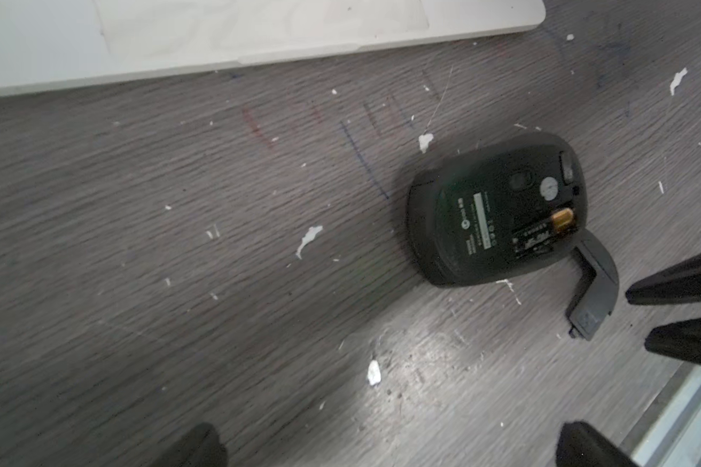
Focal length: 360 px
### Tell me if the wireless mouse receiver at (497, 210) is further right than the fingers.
yes

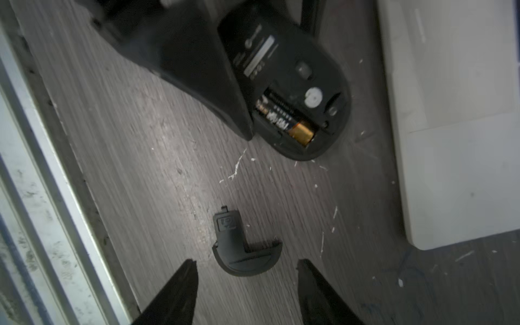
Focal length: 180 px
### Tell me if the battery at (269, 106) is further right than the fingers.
yes

